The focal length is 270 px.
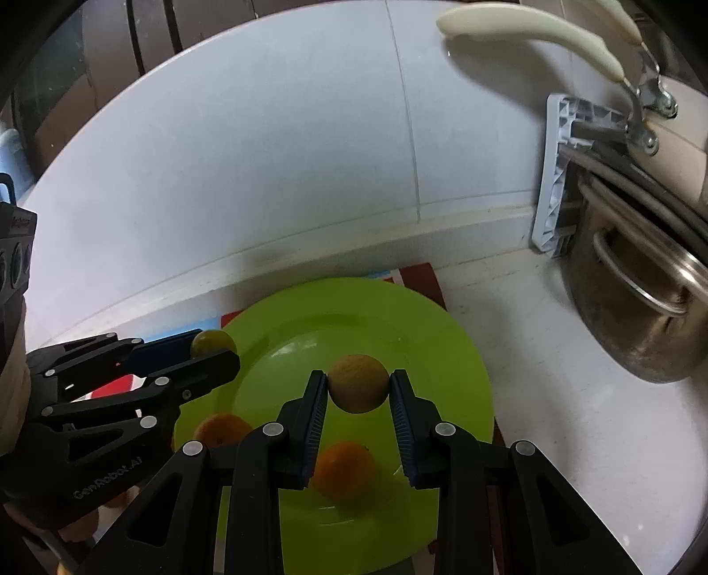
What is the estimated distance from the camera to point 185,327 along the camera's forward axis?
0.245 metres

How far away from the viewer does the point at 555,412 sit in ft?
0.450

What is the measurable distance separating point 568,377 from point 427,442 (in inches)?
6.03

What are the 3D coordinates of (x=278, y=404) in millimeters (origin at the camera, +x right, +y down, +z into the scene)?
(-56, 71, 177)

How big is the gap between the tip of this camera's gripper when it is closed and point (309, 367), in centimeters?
7.6

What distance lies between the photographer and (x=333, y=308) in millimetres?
216

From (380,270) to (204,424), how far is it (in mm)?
188

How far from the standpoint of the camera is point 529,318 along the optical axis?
19.4 cm

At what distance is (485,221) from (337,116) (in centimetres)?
15.8

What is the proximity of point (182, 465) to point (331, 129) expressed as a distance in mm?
208

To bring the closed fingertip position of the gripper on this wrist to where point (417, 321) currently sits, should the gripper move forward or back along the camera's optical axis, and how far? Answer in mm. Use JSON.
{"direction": "forward", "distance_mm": 61}

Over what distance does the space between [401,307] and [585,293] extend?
157mm

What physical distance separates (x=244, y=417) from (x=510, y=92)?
0.337 meters

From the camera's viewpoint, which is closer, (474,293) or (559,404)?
(559,404)

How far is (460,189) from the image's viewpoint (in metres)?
0.217

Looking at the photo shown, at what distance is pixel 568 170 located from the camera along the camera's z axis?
0.160 meters

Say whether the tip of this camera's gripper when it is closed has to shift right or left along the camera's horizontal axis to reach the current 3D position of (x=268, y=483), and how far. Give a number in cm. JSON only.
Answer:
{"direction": "left", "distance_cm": 2.4}

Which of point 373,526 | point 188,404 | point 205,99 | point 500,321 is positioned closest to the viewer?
point 373,526

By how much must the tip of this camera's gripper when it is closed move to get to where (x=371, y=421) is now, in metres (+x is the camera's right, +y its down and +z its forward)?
(0.007, 0.037, 0.028)

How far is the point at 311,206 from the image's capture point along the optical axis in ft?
0.687

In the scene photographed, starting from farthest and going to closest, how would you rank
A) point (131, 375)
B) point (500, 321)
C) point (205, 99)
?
point (131, 375) → point (500, 321) → point (205, 99)

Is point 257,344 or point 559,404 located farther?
point 257,344

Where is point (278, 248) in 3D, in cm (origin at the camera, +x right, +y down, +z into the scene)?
(-7.0, -4.8, 22.8)

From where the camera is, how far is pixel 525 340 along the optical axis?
181mm

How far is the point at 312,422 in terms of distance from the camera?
3.33 inches

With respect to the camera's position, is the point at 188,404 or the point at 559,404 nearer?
the point at 559,404

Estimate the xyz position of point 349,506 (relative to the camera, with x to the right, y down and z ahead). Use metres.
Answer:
(-0.005, 0.113, 0.121)
